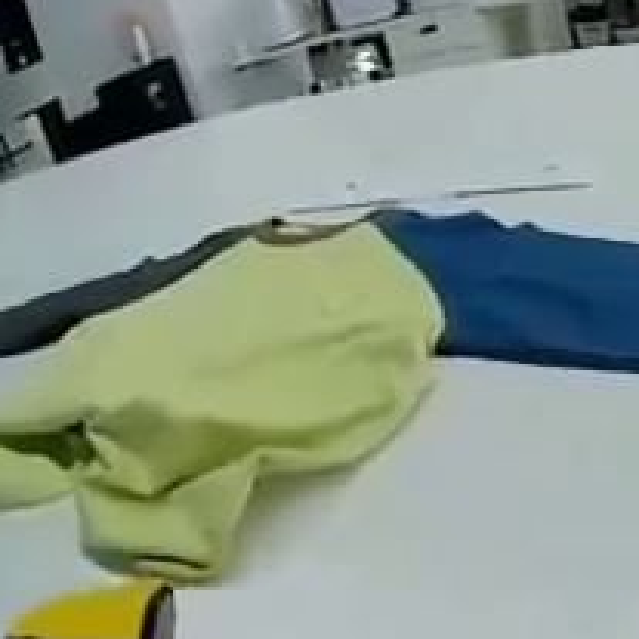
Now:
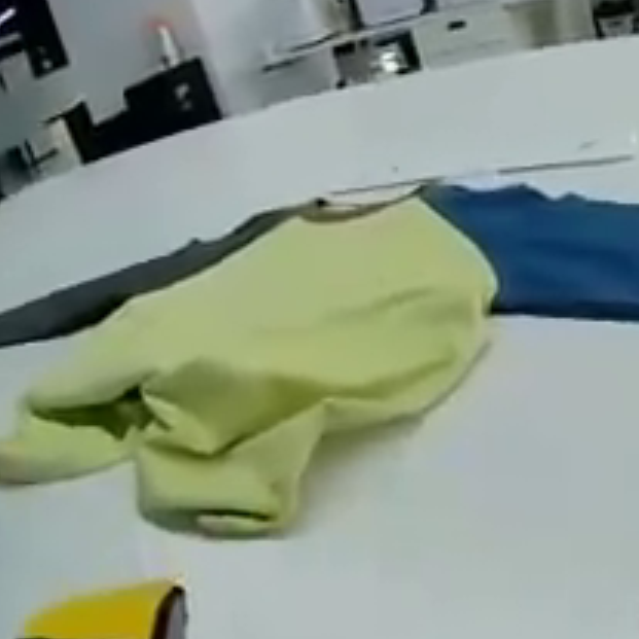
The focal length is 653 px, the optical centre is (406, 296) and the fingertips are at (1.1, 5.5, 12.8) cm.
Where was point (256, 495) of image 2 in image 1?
[190, 542]
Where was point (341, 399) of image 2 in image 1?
[274, 448]
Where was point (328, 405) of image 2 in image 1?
[262, 454]
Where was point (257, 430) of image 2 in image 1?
[195, 473]
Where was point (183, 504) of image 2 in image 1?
[122, 546]
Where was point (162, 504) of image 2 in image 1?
[102, 544]
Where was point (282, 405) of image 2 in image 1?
[217, 451]
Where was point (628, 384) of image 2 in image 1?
[569, 437]
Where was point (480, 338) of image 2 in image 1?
[422, 381]
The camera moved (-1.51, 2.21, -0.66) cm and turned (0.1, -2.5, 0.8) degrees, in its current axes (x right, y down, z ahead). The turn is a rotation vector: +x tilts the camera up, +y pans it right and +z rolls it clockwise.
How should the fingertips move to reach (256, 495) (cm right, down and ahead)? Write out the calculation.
Match in image 1: (190, 542)
Lens distortion: too large to triangulate
Estimated depth ≈ 26.9 cm
Right of the camera ≈ -6.5 cm
Down from the camera ≈ 8.6 cm
From the fingertips = (right, down, depth) − fingertips = (-6.5, 8.6, 26.9) − (1.1, 5.5, 12.8) = (-7.6, 3.1, 14.1) cm
Would the fingertips close on that exact spot? no
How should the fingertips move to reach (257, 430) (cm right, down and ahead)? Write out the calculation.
Match in image 1: (195, 473)
Lens distortion: too large to triangulate
Estimated depth ≈ 30.7 cm
Right of the camera ≈ -7.2 cm
Down from the camera ≈ 6.5 cm
From the fingertips = (right, down, depth) − fingertips = (-7.2, 6.5, 30.7) − (1.1, 5.5, 12.8) = (-8.3, 1.0, 17.9) cm
Would the fingertips close on that exact spot? no
